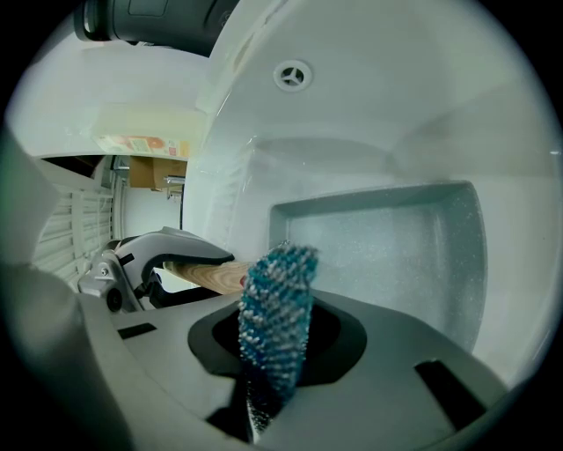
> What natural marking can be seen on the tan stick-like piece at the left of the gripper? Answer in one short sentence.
It has dark, wavy wood-grain lines.
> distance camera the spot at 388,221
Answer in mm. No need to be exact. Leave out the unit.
115
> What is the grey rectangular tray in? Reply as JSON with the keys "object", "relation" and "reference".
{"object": "grey rectangular tray", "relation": "in", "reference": "white basin"}
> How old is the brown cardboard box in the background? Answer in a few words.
Can't tell from the photo.
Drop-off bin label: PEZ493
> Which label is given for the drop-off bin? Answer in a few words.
PEZ493
